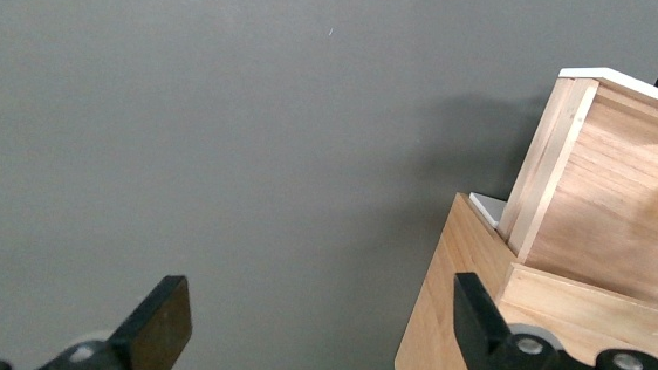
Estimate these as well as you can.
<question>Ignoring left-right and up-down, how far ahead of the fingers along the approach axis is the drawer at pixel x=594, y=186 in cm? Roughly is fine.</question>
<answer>About 31 centimetres.</answer>
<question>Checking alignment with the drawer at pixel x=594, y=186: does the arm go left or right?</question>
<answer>Looks like right.</answer>
